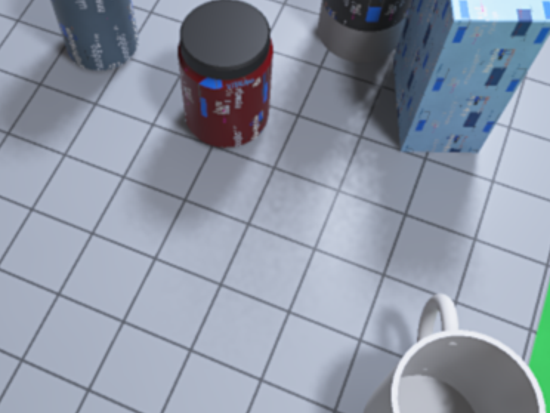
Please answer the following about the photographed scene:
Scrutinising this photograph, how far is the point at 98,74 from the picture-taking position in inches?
24.09

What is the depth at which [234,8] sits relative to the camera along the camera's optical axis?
20.26 inches

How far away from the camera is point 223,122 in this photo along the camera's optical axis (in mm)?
543

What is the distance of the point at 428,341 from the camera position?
1.337ft

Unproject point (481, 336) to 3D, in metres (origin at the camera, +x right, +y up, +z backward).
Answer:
(0.119, -0.076, -0.410)

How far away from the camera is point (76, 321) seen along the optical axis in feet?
1.663

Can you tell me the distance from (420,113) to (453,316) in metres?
0.176

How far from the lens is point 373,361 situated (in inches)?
19.92

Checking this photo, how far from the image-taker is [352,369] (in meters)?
0.503

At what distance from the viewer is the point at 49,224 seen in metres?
0.543

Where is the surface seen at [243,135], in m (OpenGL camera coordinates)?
(-0.026, 0.058, -0.566)

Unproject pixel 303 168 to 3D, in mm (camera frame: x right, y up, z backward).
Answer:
(23, 32, -578)

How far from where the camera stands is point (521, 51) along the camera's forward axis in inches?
18.79
